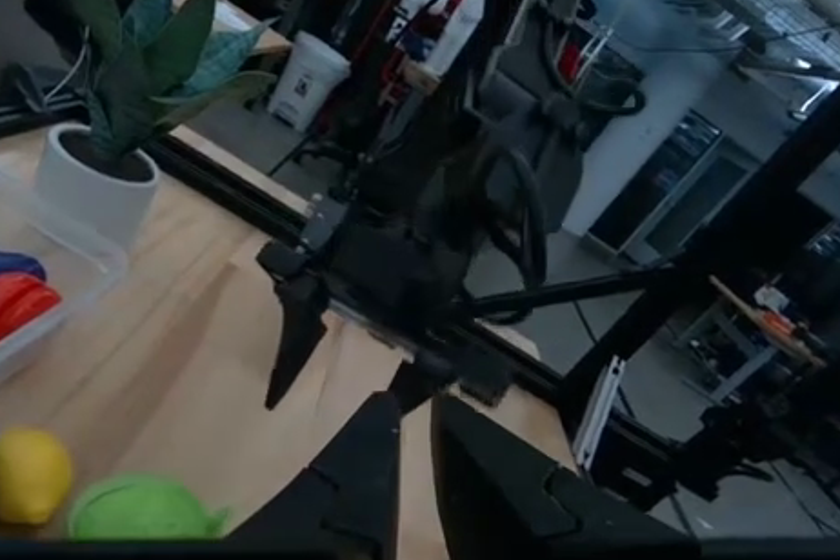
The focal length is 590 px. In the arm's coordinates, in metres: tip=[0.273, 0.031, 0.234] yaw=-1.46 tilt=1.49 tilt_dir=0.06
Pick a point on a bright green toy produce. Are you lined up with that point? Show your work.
Bright green toy produce: pixel (133, 508)
Spot straight below the gripper: below the picture
Offset right in the picture ≈ -0.031 m
Offset up in the picture ≈ 0.135 m
Picture right, in the arm's axes = (cos(yaw), sin(yaw)) = (cos(-1.46), sin(-1.46)) = (0.111, -0.994)
Picture up, in the arm's axes = (-sin(yaw), cos(yaw)) = (0.994, 0.111)
Move = offset right × picture right + offset up × picture up = -0.031 × (0.111, -0.994) + 0.135 × (0.994, 0.111) = (0.131, 0.046) m
Target = tip + move = (0.273, 0.031) + (0.131, 0.046) = (0.404, 0.077) m
Length of the move = √(0.131² + 0.046²) = 0.139 m
Lined up (within 0.02 m)? 0.139 ≥ 0.02, so no
